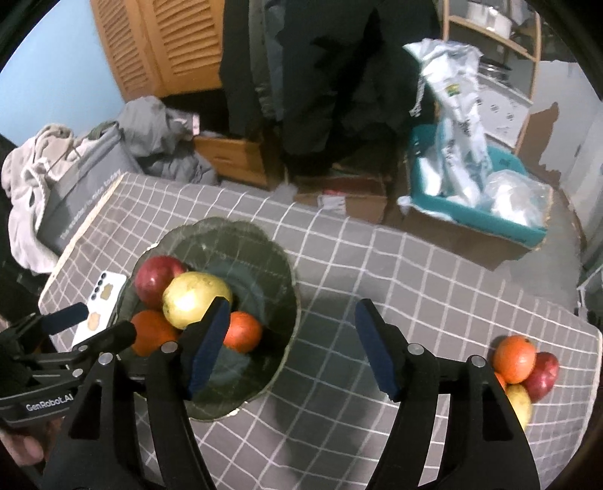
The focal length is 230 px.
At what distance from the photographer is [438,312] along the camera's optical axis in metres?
0.226

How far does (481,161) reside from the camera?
328mm

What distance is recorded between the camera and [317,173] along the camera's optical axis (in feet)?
2.463

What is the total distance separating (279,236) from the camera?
0.306 metres

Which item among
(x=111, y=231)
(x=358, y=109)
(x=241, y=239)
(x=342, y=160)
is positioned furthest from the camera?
(x=342, y=160)

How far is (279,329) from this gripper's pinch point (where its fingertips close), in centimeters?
12.3

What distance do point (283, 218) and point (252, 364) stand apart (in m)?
0.192

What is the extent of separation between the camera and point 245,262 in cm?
29.3

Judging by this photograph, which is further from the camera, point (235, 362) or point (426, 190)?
point (426, 190)

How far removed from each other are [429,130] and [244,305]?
553 millimetres

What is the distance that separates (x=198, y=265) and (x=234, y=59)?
47.4 cm

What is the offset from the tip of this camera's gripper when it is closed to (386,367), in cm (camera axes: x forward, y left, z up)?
(-6.0, -3.2, -0.7)

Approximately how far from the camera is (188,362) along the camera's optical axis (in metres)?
0.067

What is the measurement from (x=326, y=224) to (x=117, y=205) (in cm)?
44.3

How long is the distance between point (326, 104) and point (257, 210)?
0.283 m

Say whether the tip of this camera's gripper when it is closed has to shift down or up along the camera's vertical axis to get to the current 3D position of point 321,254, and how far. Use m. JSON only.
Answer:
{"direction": "up", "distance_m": 0.024}

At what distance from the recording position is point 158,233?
0.357 metres

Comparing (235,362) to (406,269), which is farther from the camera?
(406,269)

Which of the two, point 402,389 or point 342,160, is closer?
point 402,389

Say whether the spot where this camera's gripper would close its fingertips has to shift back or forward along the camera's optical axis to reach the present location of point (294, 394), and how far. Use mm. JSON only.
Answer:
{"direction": "forward", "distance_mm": 61}

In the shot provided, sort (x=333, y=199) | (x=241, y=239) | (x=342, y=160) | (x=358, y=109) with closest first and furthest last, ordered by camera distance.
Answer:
(x=241, y=239)
(x=358, y=109)
(x=333, y=199)
(x=342, y=160)

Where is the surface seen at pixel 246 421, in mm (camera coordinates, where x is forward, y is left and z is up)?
(186, 46, -183)

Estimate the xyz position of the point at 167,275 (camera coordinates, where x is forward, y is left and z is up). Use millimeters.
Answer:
(246, 147, -37)

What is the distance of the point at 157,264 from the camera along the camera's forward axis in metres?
0.245

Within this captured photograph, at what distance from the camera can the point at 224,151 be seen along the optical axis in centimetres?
80.2

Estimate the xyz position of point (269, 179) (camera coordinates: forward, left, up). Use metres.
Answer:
(0.839, 0.082, 0.238)

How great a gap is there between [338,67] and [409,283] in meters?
0.398
